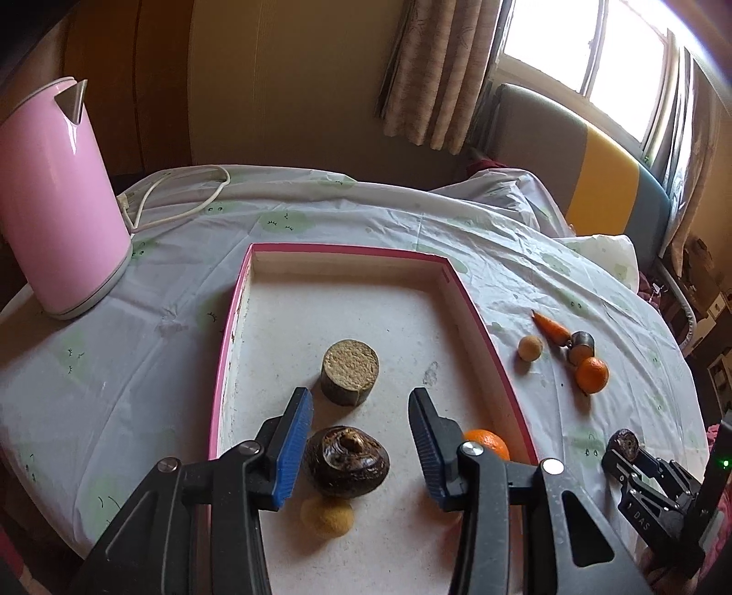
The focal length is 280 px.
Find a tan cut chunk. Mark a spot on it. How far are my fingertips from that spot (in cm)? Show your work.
Where the fingertips would meet: pixel (359, 393), depth ≈ 13.1 cm
Tan cut chunk: pixel (349, 373), depth ≈ 16.6 cm
Forward = object depth − fingertip depth = 16.6 − 13.1 = 3.5 cm
Right of the fingertips ≈ -0.6 cm
Down from the fingertips ≈ -0.3 cm
Total distance = √(forward² + right² + down²) = √(3.5² + (-0.6)² + (-0.3)²) = 3.6 cm
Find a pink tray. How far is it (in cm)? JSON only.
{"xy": [476, 316], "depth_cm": 21.9}
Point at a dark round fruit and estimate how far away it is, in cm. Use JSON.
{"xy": [348, 460], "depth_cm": 12.6}
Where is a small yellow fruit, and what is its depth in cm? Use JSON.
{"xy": [327, 517], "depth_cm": 11.2}
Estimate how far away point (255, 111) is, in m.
1.009
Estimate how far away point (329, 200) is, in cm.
35.7
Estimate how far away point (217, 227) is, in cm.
28.9
